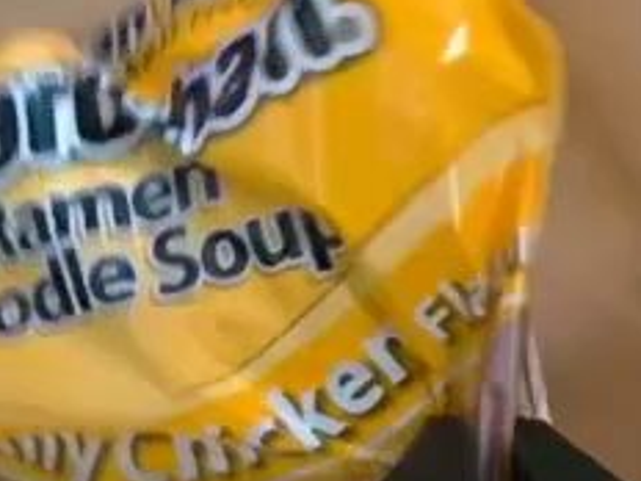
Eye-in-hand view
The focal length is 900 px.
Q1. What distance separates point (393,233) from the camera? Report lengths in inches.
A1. 4.1in, roughly.

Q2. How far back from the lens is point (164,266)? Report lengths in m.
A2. About 0.114m.

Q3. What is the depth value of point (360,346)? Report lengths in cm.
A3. About 10.6cm from the camera.

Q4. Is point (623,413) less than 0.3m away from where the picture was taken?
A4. Yes.

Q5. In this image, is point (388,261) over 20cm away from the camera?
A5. No.

